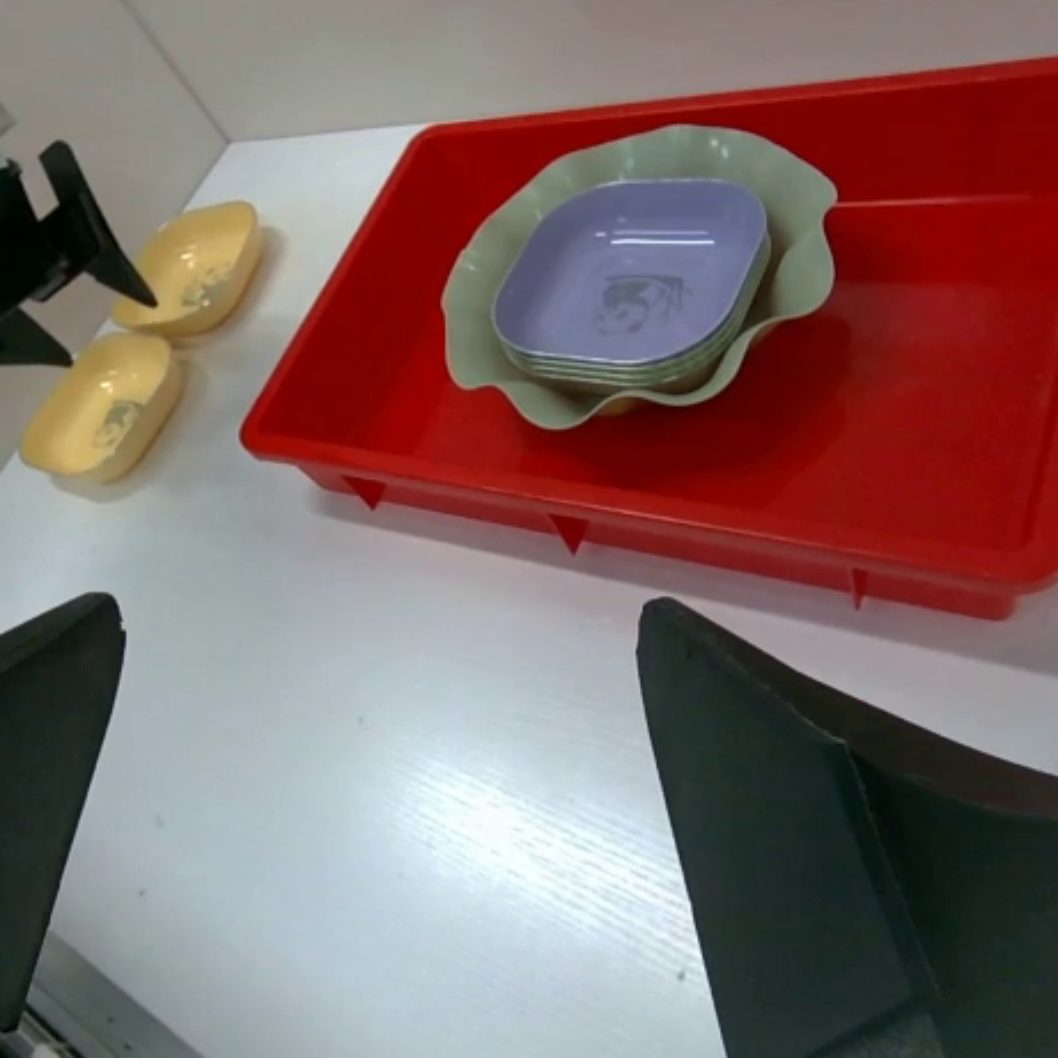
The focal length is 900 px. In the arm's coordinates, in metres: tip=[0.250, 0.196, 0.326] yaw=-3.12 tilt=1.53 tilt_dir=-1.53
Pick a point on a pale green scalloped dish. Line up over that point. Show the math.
Pale green scalloped dish: at (795, 191)
Where the gripper would land: (746, 952)
Gap right in the image ≈ 0.117 m
Gap up in the image ≈ 0.356 m
Image right, in the arm's axes = (cos(yaw), sin(yaw)) = (cos(-3.12), sin(-3.12)) = (-1.000, -0.022)
Image up, in the arm's axes = (-sin(yaw), cos(yaw)) = (0.022, -1.000)
Move = gap right * image right + gap up * image up = 0.117 * (-1.000, -0.022) + 0.356 * (0.022, -1.000) = (-0.109, -0.359) m
New position = tip + move = (0.250, 0.196) + (-0.109, -0.359) = (0.141, -0.163) m
Length of the move = sqrt((-0.109)^2 + (-0.359)^2) = 0.375 m
Already lined up (within 0.02 m)? 0.375 >= 0.02, so no
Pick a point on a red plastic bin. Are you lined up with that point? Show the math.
Red plastic bin: at (898, 448)
Where the gripper would land: (746, 952)
Gap right in the image ≈ 0.122 m
Gap up in the image ≈ 0.217 m
Image right, in the arm's axes = (cos(yaw), sin(yaw)) = (cos(-3.12), sin(-3.12)) = (-1.000, -0.022)
Image up, in the arm's axes = (-sin(yaw), cos(yaw)) = (0.022, -1.000)
Move = gap right * image right + gap up * image up = 0.122 * (-1.000, -0.022) + 0.217 * (0.022, -1.000) = (-0.117, -0.220) m
New position = tip + move = (0.250, 0.196) + (-0.117, -0.220) = (0.133, -0.024) m
Length of the move = sqrt((-0.117)^2 + (-0.220)^2) = 0.249 m
Lined up (within 0.02 m)? 0.249 >= 0.02, so no
